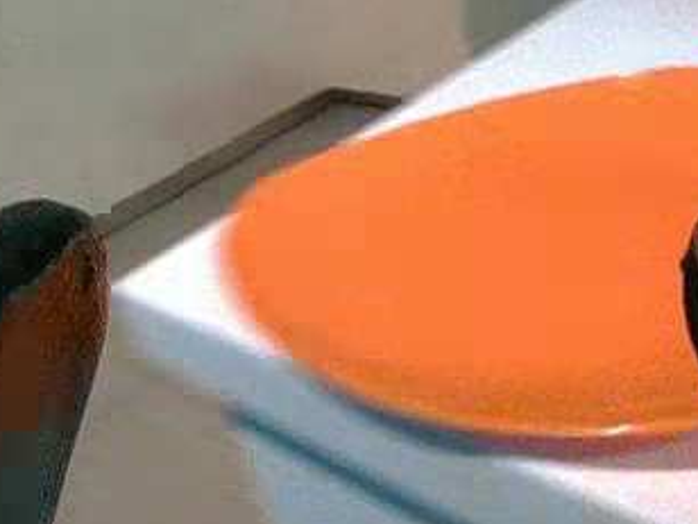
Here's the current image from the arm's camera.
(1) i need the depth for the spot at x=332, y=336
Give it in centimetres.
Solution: 29.2 cm
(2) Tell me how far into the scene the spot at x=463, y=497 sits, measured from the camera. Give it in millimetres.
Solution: 256 mm
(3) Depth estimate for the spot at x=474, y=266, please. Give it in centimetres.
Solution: 31.5 cm
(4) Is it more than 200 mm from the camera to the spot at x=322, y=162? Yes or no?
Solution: yes
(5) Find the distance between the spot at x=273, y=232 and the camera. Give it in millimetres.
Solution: 356 mm
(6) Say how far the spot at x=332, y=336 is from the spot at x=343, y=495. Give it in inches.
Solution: 2.9 in
